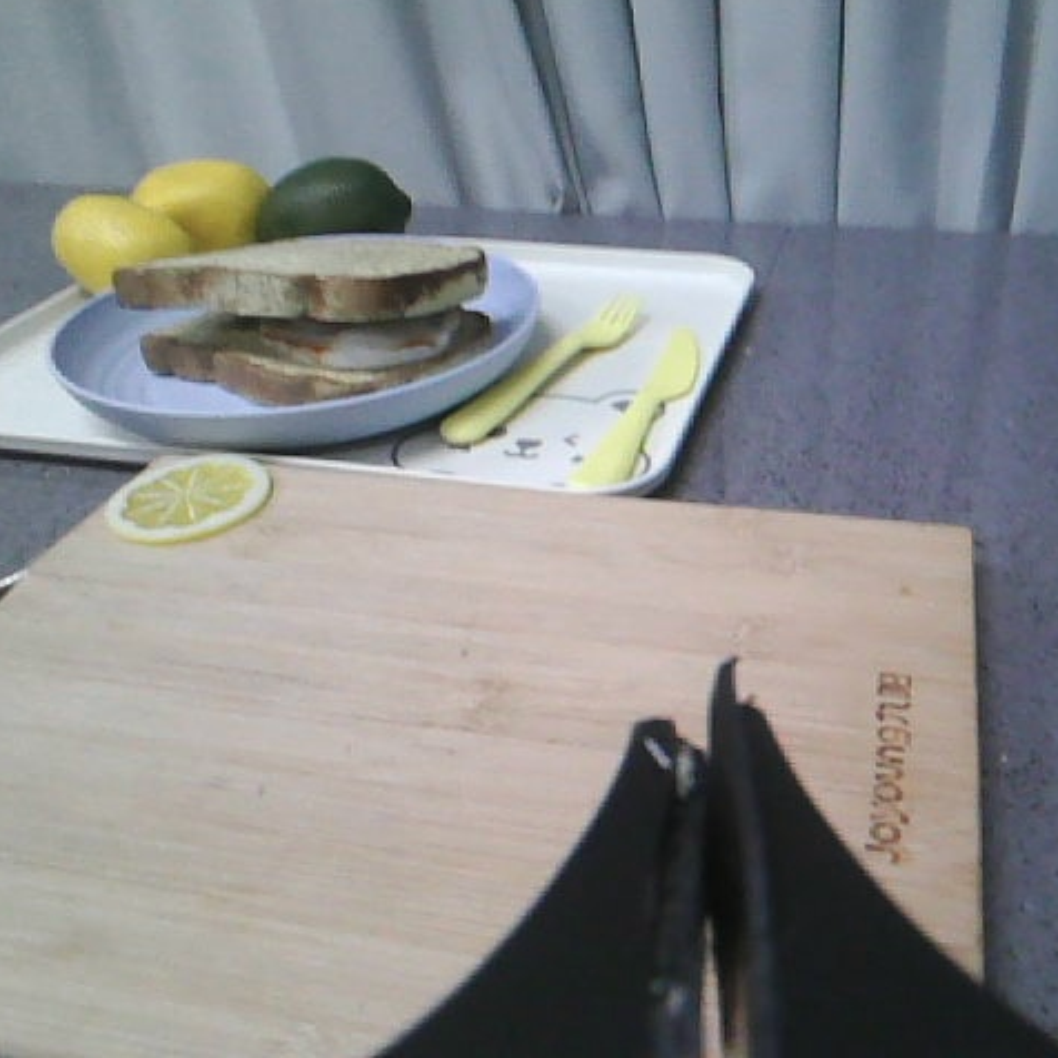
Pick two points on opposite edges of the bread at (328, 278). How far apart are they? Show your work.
Actual span ≈ 16.5 cm
Edges: (114, 278), (485, 278)
Span in pixels = 485 - 114 = 371 px
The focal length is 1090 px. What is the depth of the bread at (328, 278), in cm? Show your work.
Depth = focal length · actual span / span in pixels = 1090 · 16.5 / 371 = 48.5 cm
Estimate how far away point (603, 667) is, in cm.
33.7
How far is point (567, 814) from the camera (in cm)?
28.8
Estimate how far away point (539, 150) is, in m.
0.735
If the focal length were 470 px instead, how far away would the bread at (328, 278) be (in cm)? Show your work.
Depth = focal length · actual span / span in pixels = 470 · 16.5 / 371 = 20.9 cm
